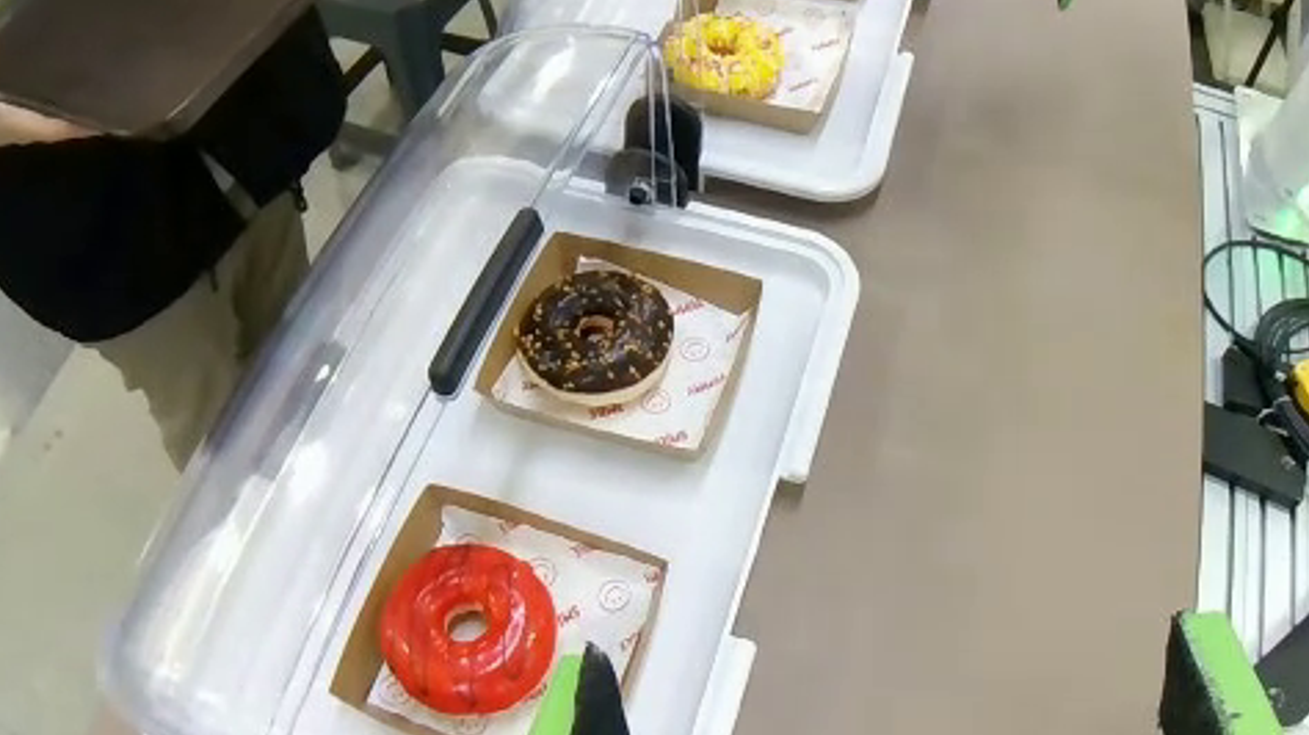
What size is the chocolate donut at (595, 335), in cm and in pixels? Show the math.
Physical span ≈ 9.4 cm
Opposite edges: (517, 335), (672, 335)
Apparent span = 672 − 517 = 155 px
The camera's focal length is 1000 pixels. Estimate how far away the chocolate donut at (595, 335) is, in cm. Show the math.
Distance = focal length × physical span ÷ apparent span = 1000 × 9.4 ÷ 155 = 60.6 cm
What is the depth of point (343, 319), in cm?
40.6
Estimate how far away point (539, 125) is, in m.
0.476
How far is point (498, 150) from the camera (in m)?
0.465
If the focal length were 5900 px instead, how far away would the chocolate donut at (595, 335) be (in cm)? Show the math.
Distance = focal length × physical span ÷ apparent span = 5900 × 9.4 ÷ 155 = 357.8 cm
